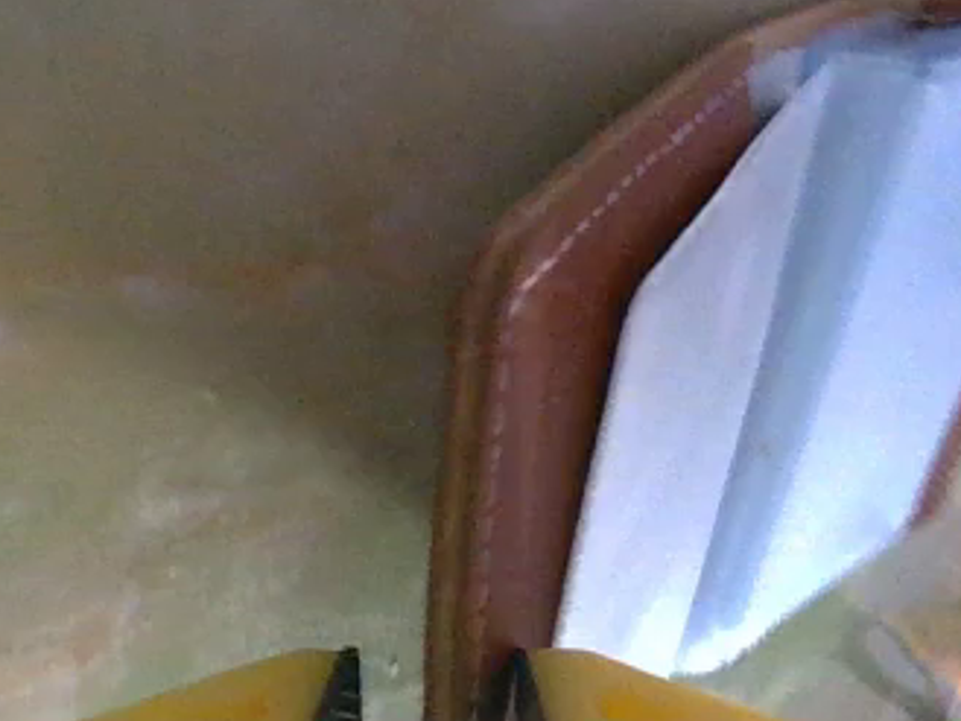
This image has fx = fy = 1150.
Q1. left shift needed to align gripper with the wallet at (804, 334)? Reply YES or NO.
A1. NO

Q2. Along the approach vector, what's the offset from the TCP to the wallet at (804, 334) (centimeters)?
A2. Looks like 4.8 centimeters.

